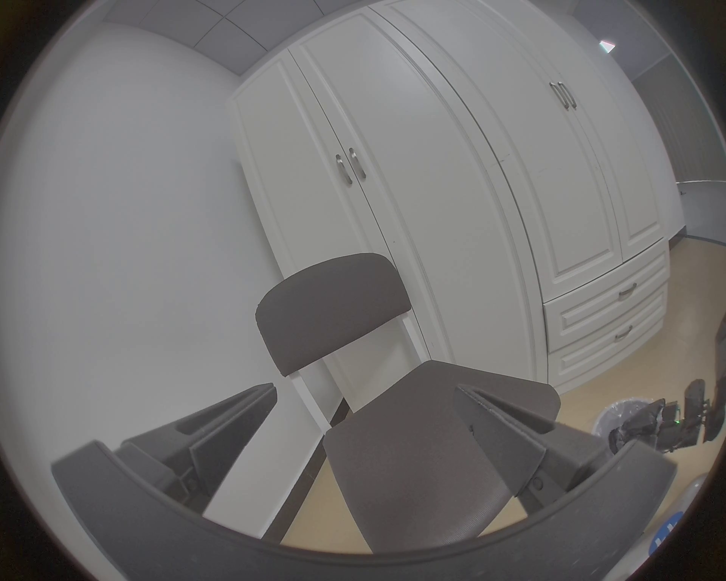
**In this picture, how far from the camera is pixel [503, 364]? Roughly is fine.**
The camera's distance to pixel [503, 364] comes out to 0.55 m.

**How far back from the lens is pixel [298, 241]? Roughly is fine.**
The distance from the camera to pixel [298, 241] is 0.65 m.

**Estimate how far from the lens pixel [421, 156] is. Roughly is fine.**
The picture puts pixel [421, 156] at a depth of 0.48 m.

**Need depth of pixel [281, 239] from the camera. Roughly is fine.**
Pixel [281, 239] appears at a camera distance of 0.67 m.

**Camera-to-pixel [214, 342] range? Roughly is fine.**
Seen from the camera, pixel [214, 342] lies at a depth of 0.57 m.

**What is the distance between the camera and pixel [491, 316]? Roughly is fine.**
The picture puts pixel [491, 316] at a depth of 0.53 m.

